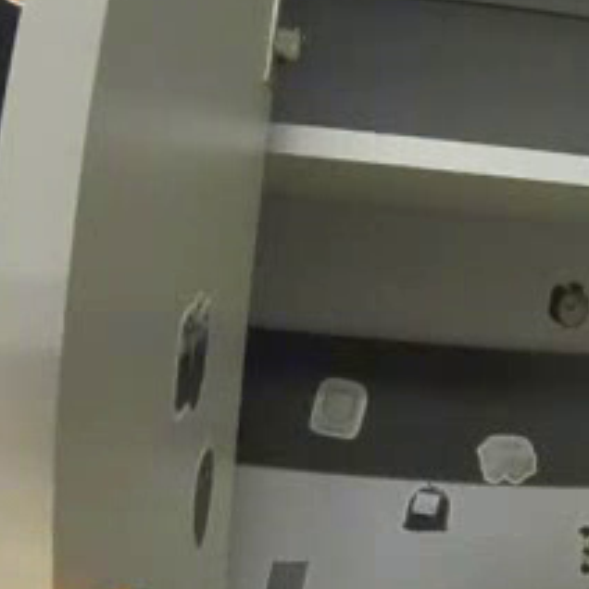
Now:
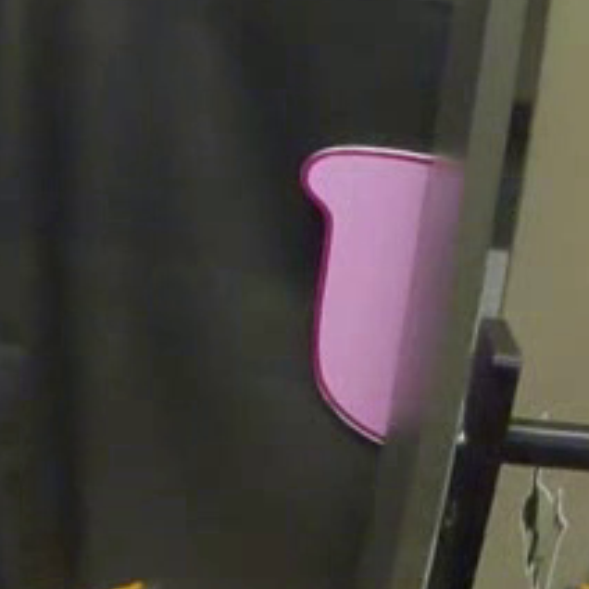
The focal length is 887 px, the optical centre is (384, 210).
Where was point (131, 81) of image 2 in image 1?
out of view
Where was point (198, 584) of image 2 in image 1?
out of view
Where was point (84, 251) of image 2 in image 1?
out of view
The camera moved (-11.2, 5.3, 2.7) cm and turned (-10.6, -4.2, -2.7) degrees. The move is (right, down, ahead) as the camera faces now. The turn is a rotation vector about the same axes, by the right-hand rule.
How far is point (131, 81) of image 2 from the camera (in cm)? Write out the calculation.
Match in image 1: out of view, so can't triangulate
Depth ≈ 66.9 cm
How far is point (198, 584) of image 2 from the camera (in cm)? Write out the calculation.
Match in image 1: out of view, so can't triangulate
Depth ≈ 72.8 cm
